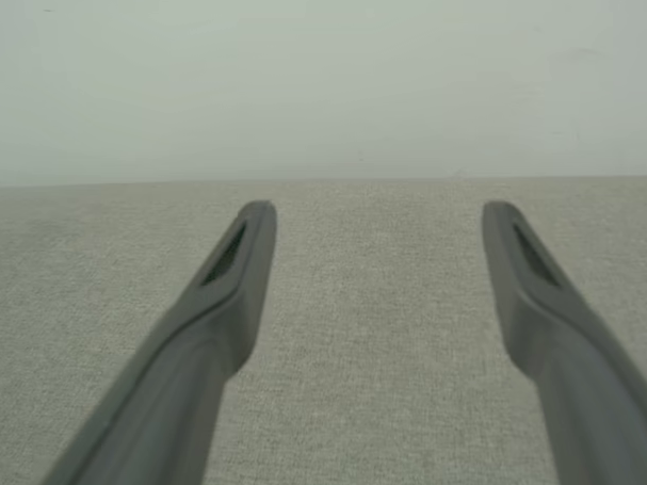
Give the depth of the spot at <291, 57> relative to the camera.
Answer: About 62.3 cm from the camera.
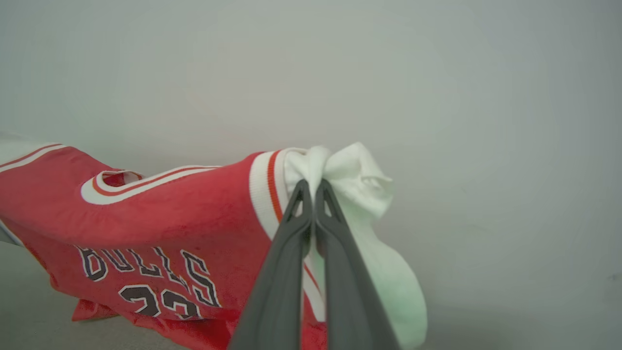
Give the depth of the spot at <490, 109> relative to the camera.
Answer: About 22.9 cm from the camera.
